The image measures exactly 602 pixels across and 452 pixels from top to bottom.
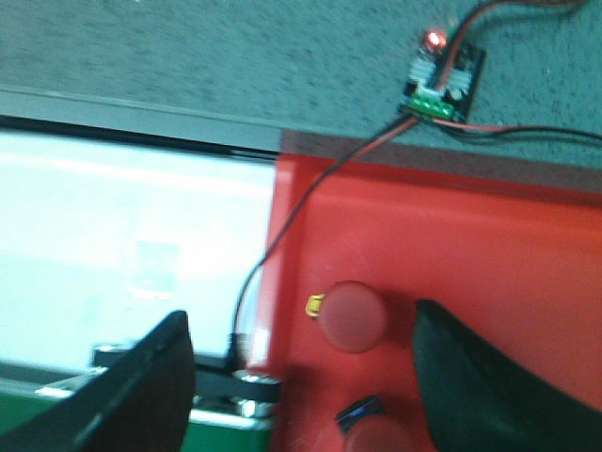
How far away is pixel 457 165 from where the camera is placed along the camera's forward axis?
0.866 feet

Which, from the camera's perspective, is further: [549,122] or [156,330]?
[549,122]

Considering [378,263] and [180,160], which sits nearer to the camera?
[378,263]

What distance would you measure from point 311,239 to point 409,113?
0.121m

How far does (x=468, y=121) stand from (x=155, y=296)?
0.231 meters

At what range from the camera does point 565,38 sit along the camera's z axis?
248 millimetres

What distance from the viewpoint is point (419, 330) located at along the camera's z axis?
0.109 metres

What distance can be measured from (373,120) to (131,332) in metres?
0.216

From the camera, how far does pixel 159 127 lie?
0.919 feet

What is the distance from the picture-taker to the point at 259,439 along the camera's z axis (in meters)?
0.240

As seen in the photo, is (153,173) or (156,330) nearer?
(156,330)

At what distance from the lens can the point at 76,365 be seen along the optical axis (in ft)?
1.040

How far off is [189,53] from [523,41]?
180 millimetres

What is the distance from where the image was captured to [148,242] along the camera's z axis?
332 mm

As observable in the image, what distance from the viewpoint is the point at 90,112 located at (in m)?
0.273

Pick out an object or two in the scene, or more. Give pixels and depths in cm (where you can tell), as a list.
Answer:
- grey stone ledge [188,47]: 25.9 cm
- red tray [452,255]: 32.2 cm
- small circuit board [442,81]: 23.4 cm
- black wire [286,227]
- red button [353,315]: 24.3 cm

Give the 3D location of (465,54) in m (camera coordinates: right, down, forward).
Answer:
(0.086, -0.083, 0.240)

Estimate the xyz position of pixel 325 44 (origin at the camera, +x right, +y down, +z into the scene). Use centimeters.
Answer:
(1.6, -9.4, 25.7)
